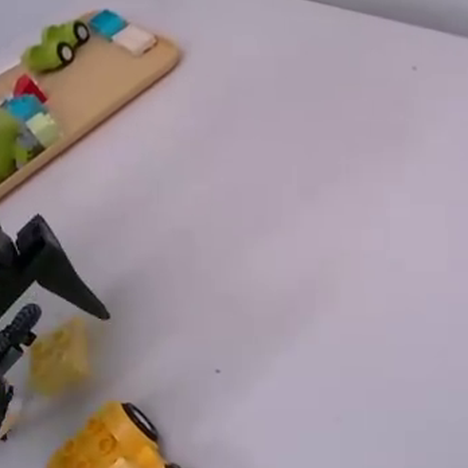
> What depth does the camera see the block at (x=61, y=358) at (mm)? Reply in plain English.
Relative to the camera, the block at (x=61, y=358) sits at a depth of 344 millimeters.
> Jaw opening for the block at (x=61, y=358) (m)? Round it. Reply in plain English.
Edge to edge, the block at (x=61, y=358) spans 0.04 meters.
